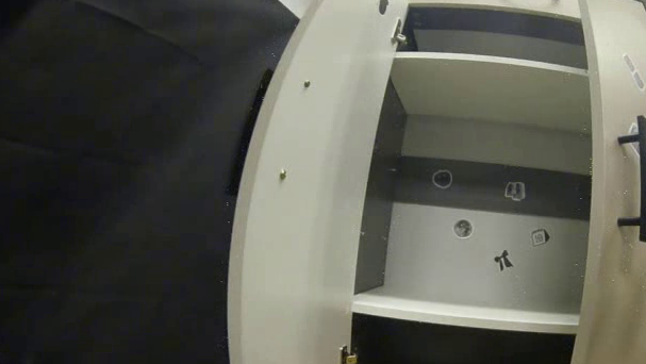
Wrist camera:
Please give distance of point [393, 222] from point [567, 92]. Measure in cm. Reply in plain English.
Roughly 44.6 centimeters in a straight line.

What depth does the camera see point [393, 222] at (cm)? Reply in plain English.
The camera is 69.4 centimeters from point [393, 222].

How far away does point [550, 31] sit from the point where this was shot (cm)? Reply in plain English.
Its depth is about 49.6 centimeters.

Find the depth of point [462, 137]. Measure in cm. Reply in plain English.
68.1 centimeters, roughly.

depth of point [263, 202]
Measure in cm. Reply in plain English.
The depth is 24.8 centimeters.

